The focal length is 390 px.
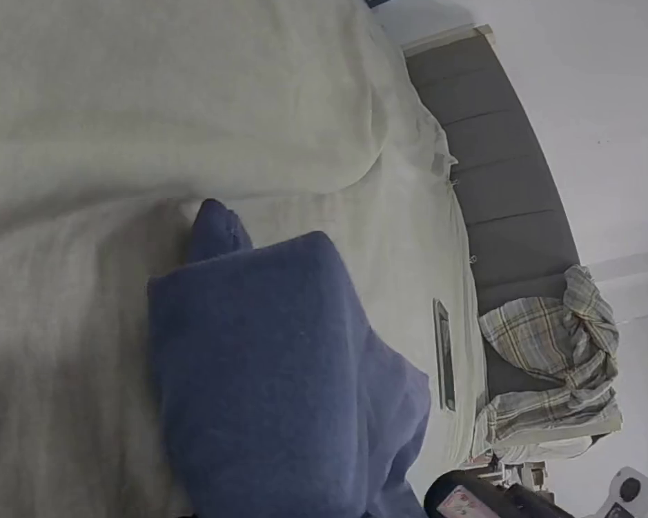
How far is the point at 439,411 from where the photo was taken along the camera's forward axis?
0.501 metres

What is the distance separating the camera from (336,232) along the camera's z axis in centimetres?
27.4

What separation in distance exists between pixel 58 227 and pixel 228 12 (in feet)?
0.573

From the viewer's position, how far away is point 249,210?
0.177 meters

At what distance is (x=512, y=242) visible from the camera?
0.874 meters

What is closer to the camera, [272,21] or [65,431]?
[65,431]

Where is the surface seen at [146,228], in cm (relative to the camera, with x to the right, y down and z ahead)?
(-5.6, -1.1, 11.7)

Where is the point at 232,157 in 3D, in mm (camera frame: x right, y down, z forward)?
(-39, -46, 170)

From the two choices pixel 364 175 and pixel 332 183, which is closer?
pixel 332 183

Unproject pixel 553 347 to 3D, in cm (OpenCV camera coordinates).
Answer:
(49.8, 16.9, 74.7)

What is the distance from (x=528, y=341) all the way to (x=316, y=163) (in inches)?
28.67

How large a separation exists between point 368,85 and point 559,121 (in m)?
1.709

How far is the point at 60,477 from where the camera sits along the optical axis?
0.070 m

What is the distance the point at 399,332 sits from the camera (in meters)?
0.366

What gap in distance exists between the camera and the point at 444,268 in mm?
672

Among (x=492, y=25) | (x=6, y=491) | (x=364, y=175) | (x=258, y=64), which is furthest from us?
(x=492, y=25)

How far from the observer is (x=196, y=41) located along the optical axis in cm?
16.4

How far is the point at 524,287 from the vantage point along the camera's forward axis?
82.8cm

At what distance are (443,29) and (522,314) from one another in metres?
0.958

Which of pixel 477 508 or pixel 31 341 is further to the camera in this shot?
pixel 477 508

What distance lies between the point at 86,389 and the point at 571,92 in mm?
1940

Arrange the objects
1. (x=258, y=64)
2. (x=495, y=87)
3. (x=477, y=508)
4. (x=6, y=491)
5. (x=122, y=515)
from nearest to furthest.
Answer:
1. (x=6, y=491)
2. (x=122, y=515)
3. (x=477, y=508)
4. (x=258, y=64)
5. (x=495, y=87)

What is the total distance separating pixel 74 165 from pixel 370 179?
0.277 metres
